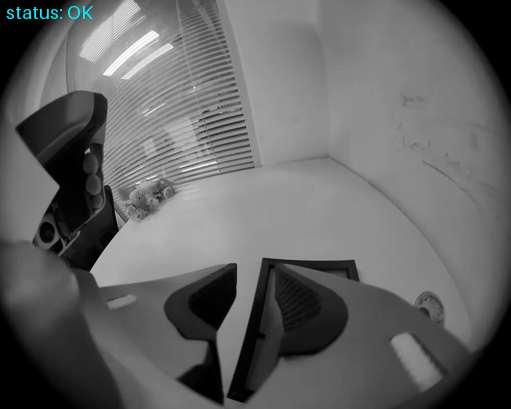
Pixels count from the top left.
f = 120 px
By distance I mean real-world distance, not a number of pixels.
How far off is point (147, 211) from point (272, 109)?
About 57.4 cm apart.
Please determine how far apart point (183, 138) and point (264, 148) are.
Around 33.9 cm.
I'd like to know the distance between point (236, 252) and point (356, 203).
They're about 26.4 cm apart.
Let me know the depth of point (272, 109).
Somewhere near 36.7 cm.
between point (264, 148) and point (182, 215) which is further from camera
Point (264, 148).
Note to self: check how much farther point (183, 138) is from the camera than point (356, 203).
Point (183, 138) is farther by 21.3 cm.
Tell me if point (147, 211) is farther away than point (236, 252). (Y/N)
Y
